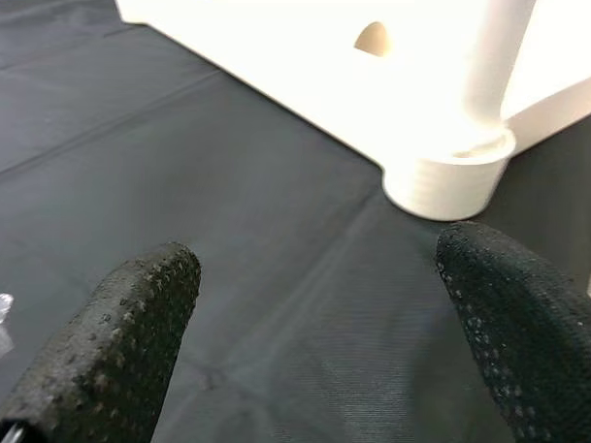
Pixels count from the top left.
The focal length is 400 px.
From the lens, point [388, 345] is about 167 mm away.
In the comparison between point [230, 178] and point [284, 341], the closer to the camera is point [284, 341].
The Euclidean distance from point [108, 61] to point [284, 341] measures 348 mm.
